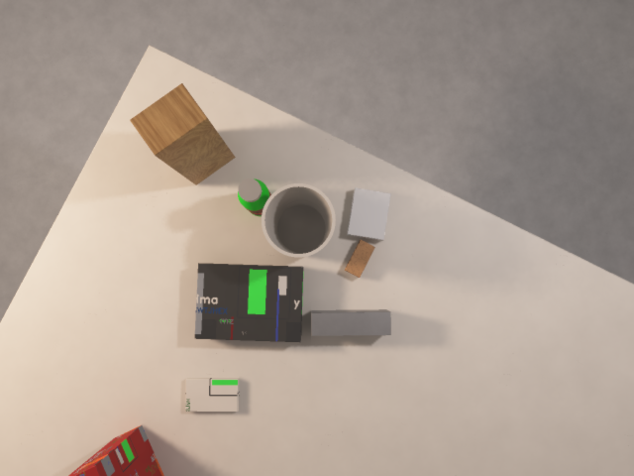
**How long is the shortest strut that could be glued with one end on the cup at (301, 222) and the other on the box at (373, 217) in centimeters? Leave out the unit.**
2.9

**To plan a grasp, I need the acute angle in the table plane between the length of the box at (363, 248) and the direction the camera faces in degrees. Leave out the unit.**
27

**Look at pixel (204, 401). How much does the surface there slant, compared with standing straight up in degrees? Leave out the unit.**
90

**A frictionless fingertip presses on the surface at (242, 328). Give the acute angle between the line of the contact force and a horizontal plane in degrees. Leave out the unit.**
90

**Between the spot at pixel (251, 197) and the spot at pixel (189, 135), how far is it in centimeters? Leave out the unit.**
11.5

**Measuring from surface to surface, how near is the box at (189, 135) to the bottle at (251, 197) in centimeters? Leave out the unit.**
6.0

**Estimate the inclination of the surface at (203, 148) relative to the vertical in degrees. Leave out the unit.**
0

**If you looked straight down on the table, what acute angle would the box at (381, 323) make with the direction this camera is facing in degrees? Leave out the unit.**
89

